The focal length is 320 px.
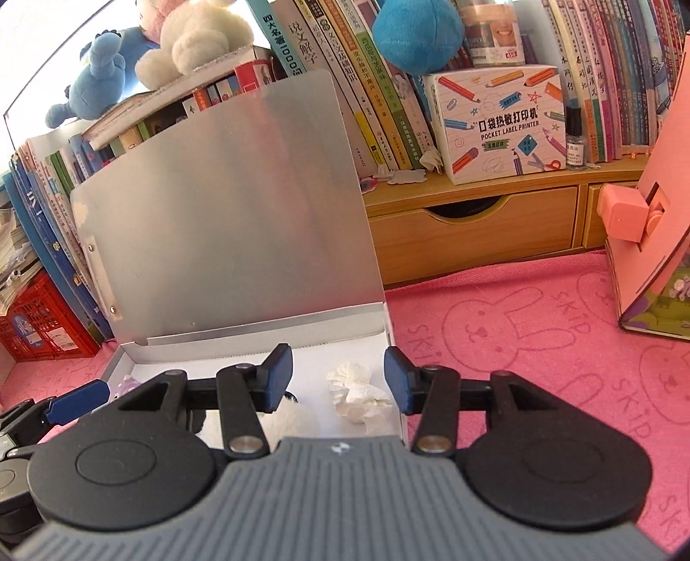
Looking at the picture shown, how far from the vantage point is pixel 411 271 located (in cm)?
29.1

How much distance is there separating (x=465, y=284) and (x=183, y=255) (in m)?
0.260

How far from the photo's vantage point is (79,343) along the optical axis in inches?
13.31

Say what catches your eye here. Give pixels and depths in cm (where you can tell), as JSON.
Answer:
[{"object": "pink counter", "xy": [539, 337], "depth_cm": 21.6}, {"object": "tissue", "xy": [358, 395], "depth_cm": 18.8}, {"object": "lid", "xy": [224, 259], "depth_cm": 27.0}, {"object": "box", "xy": [384, 332]}]

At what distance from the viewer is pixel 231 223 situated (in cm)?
25.8

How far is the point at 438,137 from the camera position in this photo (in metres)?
0.266

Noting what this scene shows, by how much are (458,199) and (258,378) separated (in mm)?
226

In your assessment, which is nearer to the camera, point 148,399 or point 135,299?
point 148,399

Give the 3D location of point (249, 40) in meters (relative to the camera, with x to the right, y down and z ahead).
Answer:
(-0.096, -0.244, 0.262)

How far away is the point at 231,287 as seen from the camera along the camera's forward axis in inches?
11.01

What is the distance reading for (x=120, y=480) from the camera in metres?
0.038

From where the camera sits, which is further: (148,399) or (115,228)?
(115,228)

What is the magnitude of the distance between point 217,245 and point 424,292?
0.634ft

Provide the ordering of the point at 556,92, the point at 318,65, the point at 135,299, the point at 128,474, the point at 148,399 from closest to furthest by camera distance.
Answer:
the point at 128,474, the point at 148,399, the point at 556,92, the point at 318,65, the point at 135,299

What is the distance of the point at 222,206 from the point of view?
253 mm

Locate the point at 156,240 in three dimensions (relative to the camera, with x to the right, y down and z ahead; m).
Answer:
(-0.177, -0.032, 0.271)

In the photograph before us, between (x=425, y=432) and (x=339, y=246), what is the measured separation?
199mm

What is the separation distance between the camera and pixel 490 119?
219 mm
